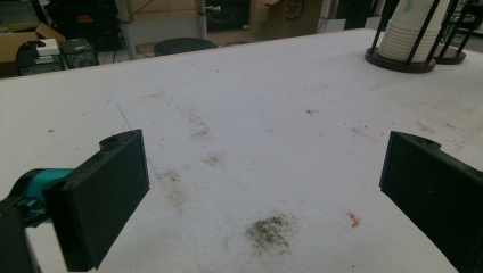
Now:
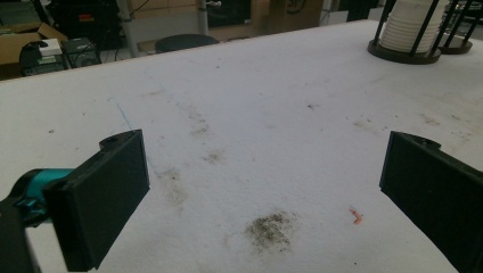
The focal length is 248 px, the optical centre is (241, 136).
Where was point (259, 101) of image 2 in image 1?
[258, 106]
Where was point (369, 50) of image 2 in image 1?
[366, 58]
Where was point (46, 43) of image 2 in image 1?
[43, 43]
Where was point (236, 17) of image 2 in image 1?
[234, 22]
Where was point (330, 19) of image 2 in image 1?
[328, 27]
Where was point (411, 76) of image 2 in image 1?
[407, 84]
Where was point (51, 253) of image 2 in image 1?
[51, 252]
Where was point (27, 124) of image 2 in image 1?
[27, 123]
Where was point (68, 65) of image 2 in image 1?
[66, 65]
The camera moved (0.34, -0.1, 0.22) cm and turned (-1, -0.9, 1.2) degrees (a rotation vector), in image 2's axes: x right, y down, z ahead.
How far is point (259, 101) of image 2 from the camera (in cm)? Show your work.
Match in image 1: (258, 106)
Lens distortion: small
Corrected for the turn = (258, 106) rotated by (1, 0.9, -1.2) degrees = (261, 101)
Disparity in x = 261 - 259 = 2 px, too small to triangulate
Estimated depth ≈ 27.2 cm
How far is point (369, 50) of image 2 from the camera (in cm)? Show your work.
Match in image 1: (366, 58)
Lens distortion: small
Corrected for the turn = (366, 58) rotated by (1, 0.9, -1.2) degrees = (370, 50)
Disparity in x = 370 - 369 = 1 px, too small to triangulate
Estimated depth ≈ 42.0 cm
